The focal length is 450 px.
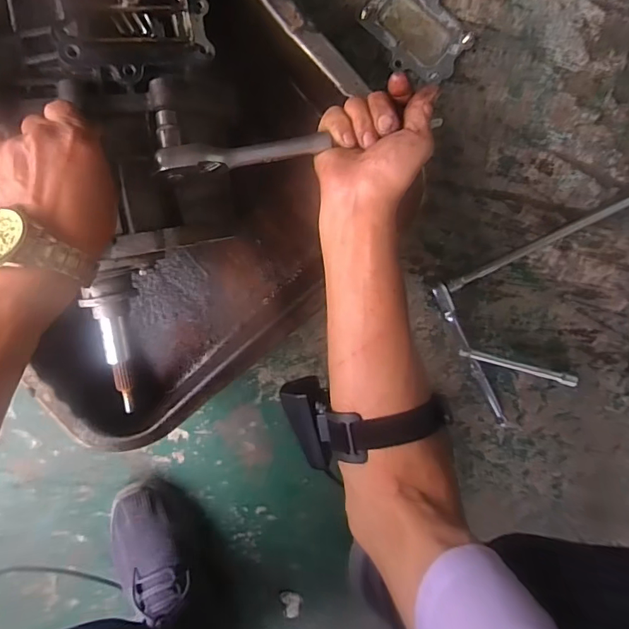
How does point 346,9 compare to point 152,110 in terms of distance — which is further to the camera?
point 346,9

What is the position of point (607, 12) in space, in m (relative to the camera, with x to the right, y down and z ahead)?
(0.331, -0.344, 0.501)

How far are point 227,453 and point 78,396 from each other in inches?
7.52

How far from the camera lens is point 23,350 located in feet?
0.867

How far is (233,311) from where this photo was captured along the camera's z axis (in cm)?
54.1

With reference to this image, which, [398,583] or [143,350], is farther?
[143,350]

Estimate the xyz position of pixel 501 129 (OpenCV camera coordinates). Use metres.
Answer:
(0.216, -0.220, 0.526)

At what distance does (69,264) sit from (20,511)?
46.6 cm

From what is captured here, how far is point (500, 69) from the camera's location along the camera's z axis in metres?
0.509

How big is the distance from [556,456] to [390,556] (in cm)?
38.0

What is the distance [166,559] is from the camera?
0.546 meters

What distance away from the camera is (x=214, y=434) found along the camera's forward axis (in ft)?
1.903

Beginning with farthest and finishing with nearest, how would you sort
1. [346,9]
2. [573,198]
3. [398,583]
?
[573,198]
[346,9]
[398,583]

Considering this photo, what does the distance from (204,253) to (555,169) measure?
42.6cm

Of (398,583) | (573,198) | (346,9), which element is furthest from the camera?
(573,198)

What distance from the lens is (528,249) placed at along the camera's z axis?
55.8 centimetres

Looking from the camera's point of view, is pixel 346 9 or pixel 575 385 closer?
pixel 346 9

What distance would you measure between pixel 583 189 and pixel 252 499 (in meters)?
0.552

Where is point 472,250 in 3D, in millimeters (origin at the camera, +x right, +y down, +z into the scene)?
(185, -81, 554)

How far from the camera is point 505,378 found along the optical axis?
59.5 centimetres

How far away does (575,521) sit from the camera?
634 mm

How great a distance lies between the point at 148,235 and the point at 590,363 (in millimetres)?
542

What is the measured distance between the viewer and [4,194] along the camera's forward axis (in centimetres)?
26.6
